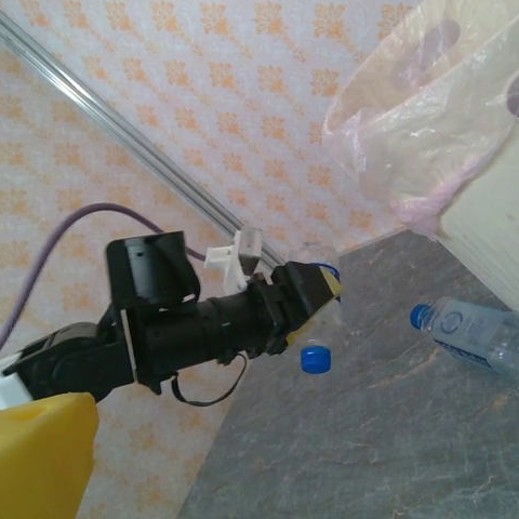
Query: Suppose the bottle at column 502, row 341 were carried across to the other side of the gripper. Would the gripper then be to the left of it, as the camera sees it?
Result: no
Query: Panning a tight window horizontally from the bottle at column 502, row 341 toward the blue cap at column 314, row 356: is that a pan to the right or left?
Result: left
